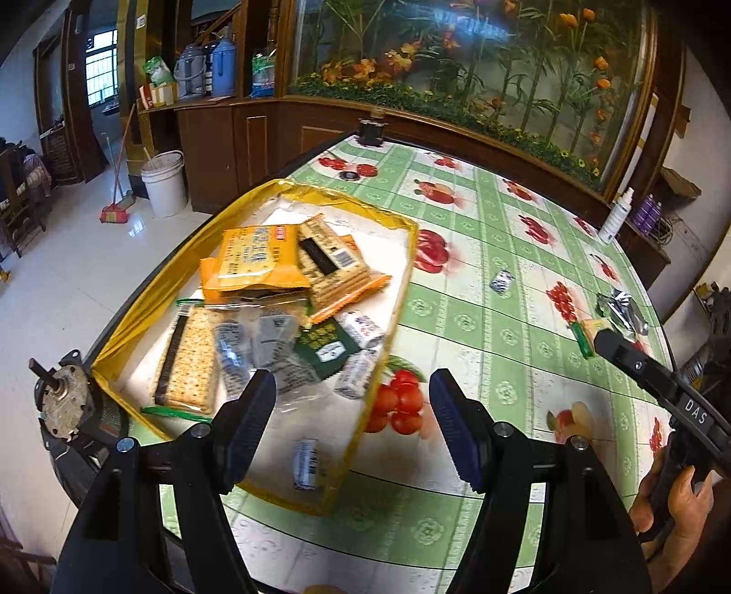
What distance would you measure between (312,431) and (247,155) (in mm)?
1537

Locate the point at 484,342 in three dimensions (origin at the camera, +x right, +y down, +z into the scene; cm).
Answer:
(12.9, 4.2, 25.1)

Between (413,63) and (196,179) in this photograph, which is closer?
(413,63)

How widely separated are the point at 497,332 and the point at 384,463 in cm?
17.5

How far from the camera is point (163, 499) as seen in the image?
123 millimetres

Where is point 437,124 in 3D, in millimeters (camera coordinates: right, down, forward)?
(387, -795, 1057)

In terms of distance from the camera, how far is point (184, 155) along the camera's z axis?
133.0 centimetres

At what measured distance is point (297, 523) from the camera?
0.441ft

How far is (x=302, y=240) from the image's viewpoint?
0.27 meters

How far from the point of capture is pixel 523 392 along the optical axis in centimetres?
21.7

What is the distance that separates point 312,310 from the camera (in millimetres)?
225

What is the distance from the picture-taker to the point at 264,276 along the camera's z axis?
20.5cm

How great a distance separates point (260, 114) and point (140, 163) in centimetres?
117.4

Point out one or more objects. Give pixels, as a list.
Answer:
- yellow-rimmed tray (408, 255)

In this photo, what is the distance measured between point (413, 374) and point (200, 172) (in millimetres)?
1729

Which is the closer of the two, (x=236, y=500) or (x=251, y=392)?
(x=251, y=392)

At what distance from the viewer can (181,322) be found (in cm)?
19.7

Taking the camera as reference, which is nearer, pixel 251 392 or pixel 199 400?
pixel 251 392
